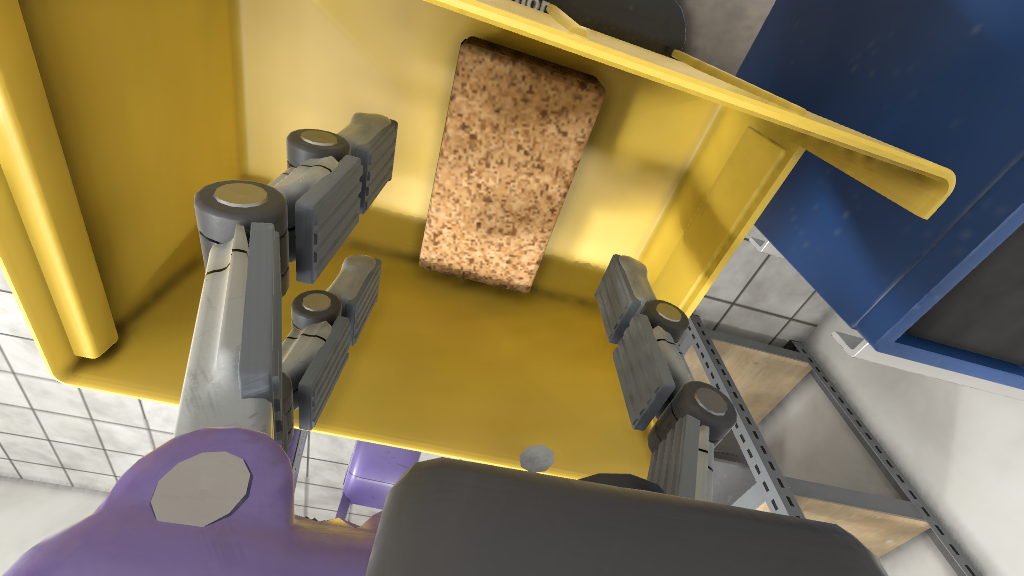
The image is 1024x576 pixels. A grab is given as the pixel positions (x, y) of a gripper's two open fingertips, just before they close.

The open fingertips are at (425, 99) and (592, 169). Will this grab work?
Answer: Yes

